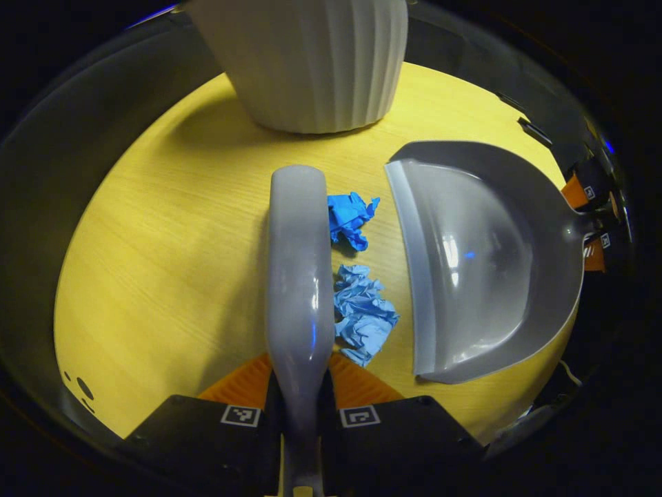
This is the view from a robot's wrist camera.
How much farther from the camera is the yellow round table @ column 171, row 261 than the grey broom @ column 297, row 277?
A) 0.061 m
B) 0.031 m
=> A)
Guess how far pixel column 390, row 346 is from the lens.
A) 0.735 m
B) 1.603 m
C) 0.155 m
D) 0.337 m
=> C)
I want to know how far pixel column 225, row 190 is from the camera.
A) 0.096 m
B) 0.136 m
C) 0.191 m
D) 0.068 m
=> C)
What is the direct line distance between the grey broom @ column 297, row 277 and pixel column 167, row 212?
A) 0.180 m
B) 0.389 m
=> A)
Report the point-to-point distance between the yellow round table @ column 171, row 261 and pixel column 390, row 346.
A) 0.392 m
B) 0.113 m
C) 0.211 m
=> C)
